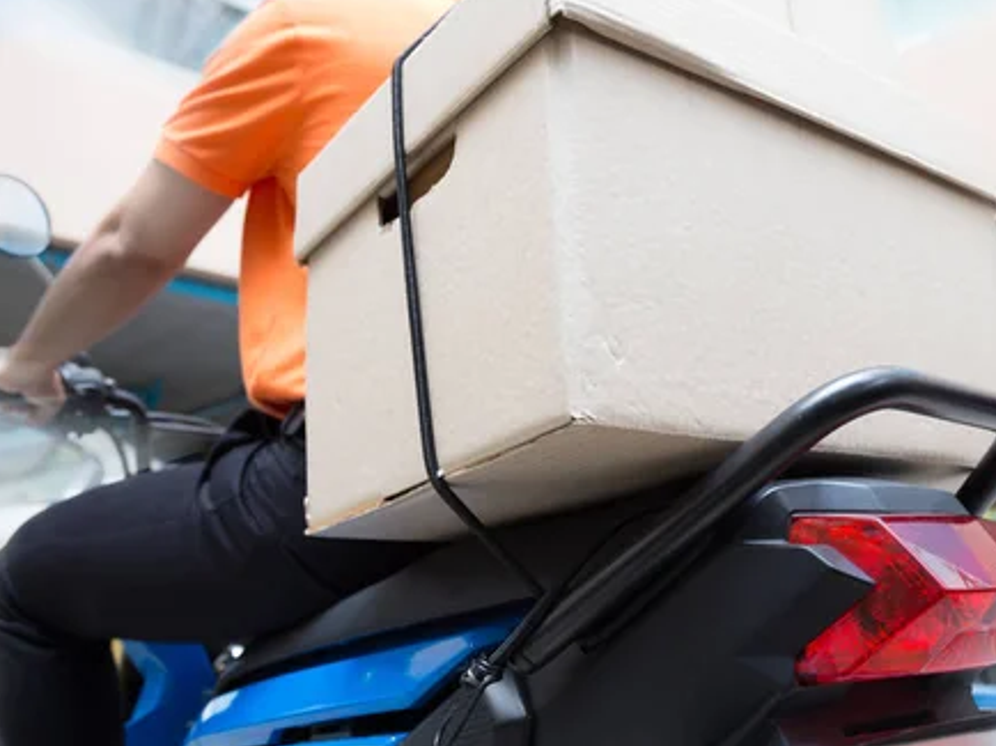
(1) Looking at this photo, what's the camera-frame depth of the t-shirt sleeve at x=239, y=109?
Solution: 104.2 centimeters
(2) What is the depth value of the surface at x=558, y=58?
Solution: 68.5 centimeters
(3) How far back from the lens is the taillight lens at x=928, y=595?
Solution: 65.6 centimeters
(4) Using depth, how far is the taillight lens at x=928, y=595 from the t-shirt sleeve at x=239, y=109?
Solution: 73.5 centimeters
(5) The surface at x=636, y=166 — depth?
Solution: 68.5 centimeters
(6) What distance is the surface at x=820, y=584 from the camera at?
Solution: 66.1 centimeters
